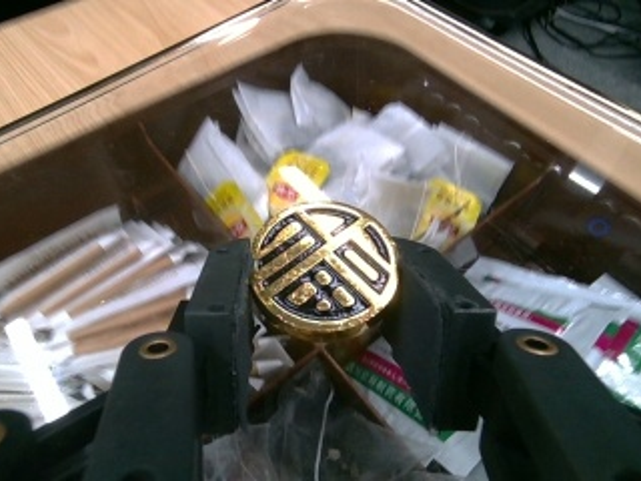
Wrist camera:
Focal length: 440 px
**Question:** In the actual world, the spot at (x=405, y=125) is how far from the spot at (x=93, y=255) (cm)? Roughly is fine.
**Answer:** 15 cm.

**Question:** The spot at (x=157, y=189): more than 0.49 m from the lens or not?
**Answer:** No.

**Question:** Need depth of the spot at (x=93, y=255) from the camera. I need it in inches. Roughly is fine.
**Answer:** 7 in.

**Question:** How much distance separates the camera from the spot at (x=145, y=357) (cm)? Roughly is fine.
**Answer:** 6 cm.

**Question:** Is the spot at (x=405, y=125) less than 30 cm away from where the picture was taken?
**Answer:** Yes.

